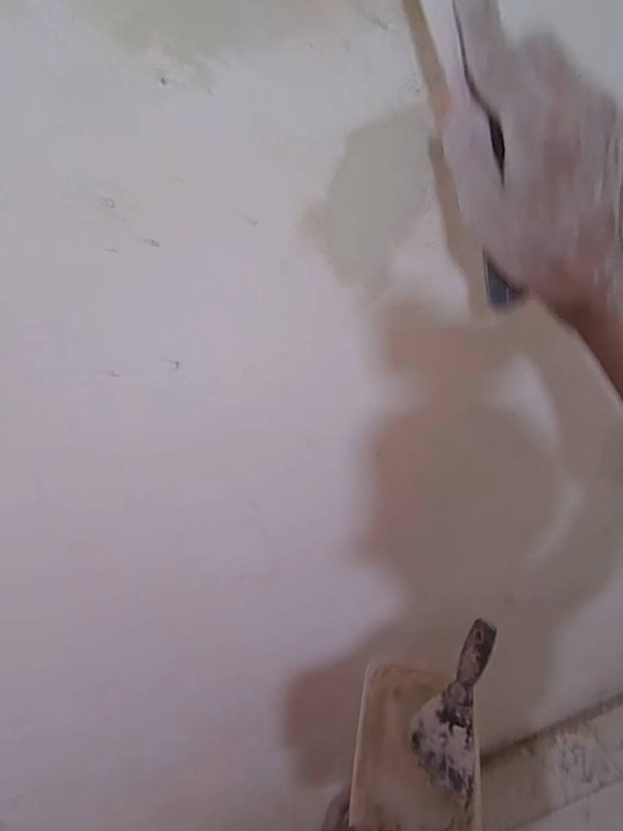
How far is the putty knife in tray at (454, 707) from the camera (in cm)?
55.7
